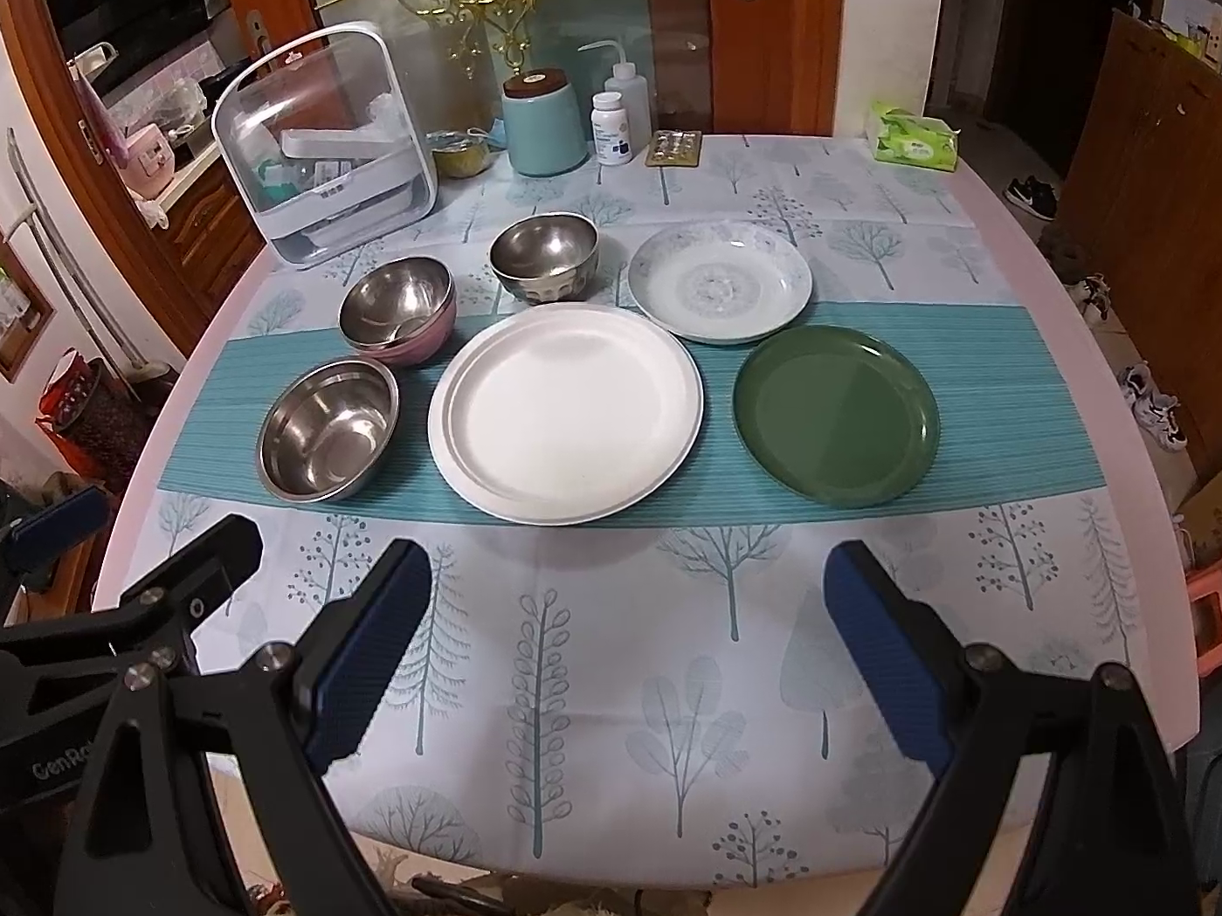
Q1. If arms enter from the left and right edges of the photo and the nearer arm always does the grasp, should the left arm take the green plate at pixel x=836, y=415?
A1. No

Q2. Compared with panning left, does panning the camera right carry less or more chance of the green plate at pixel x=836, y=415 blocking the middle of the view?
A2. More

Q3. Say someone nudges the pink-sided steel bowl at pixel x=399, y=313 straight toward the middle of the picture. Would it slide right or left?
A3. Right

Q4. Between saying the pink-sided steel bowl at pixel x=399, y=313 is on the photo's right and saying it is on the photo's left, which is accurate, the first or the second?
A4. The second

